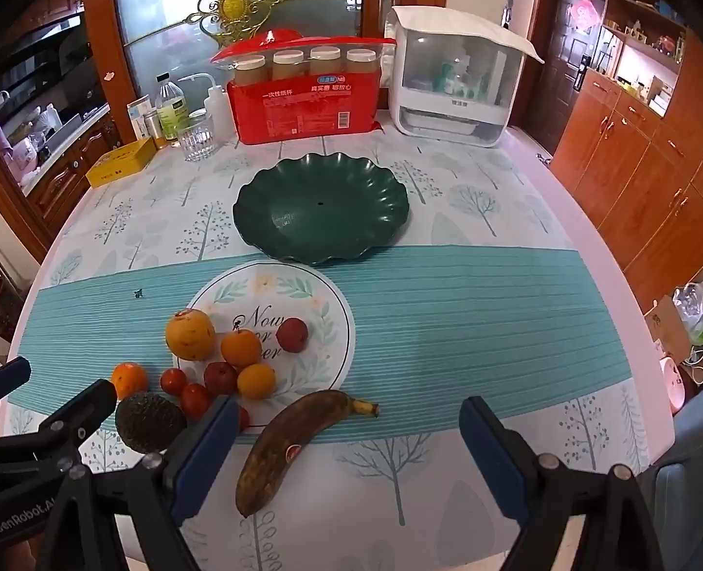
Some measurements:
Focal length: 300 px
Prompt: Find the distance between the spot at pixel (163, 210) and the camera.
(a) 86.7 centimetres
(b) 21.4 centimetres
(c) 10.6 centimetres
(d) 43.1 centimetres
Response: d

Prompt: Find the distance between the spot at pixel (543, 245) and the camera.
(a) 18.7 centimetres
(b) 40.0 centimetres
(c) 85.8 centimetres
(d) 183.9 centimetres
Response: b

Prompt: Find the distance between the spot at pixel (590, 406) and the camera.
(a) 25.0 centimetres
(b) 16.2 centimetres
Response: a

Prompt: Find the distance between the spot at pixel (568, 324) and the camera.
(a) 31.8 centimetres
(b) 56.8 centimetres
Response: a

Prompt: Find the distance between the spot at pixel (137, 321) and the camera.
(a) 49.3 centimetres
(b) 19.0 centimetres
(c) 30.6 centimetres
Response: c

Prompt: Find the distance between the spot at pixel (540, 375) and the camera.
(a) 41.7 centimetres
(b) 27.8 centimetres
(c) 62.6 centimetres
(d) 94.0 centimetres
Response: b

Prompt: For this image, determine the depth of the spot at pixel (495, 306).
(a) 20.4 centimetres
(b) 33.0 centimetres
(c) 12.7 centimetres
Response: b

